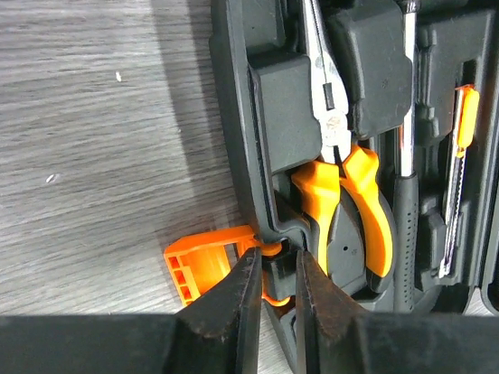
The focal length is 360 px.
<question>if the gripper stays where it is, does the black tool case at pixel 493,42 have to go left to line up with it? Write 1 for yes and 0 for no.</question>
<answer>1</answer>
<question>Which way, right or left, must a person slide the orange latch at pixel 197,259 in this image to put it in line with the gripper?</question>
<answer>right</answer>
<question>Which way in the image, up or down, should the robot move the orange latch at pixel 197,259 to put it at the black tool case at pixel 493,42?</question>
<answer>up</answer>
